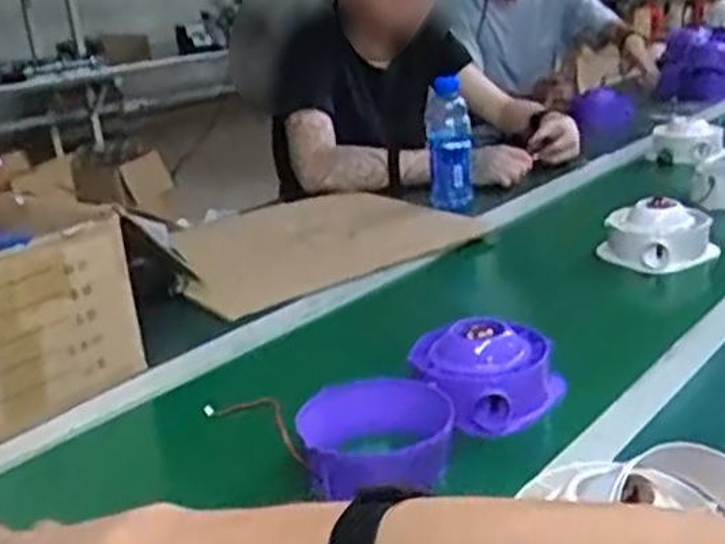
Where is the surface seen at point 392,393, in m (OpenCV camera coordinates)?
(0.026, 0.105, 0.752)

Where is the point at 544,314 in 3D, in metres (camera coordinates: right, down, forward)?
(0.321, 0.075, 1.516)

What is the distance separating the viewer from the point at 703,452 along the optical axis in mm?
508

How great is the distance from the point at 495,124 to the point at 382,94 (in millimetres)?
288

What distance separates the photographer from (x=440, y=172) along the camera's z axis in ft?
4.450

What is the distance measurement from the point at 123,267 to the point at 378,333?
419 millimetres

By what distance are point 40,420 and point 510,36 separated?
5.794 ft

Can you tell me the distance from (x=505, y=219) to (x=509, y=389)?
0.588 meters

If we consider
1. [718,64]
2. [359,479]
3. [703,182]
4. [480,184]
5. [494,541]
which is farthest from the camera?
[718,64]

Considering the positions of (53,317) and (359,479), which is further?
(53,317)

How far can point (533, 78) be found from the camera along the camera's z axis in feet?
7.051

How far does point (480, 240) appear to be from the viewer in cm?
134.0

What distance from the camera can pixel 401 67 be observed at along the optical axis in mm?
1626

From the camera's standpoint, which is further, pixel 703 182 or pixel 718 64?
pixel 718 64

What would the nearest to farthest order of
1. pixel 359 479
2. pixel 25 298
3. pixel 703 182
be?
pixel 359 479 < pixel 25 298 < pixel 703 182

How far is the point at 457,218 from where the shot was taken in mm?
1334

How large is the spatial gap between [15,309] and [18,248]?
0.177 ft

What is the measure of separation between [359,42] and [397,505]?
4.909 ft

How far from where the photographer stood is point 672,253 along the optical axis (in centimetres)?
105.4

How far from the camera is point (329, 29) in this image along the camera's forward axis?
1.569 metres

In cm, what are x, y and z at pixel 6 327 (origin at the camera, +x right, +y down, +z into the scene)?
(-31.1, 4.8, 78.0)

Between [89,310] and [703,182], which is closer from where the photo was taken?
[89,310]

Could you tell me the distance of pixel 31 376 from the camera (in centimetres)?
80.9
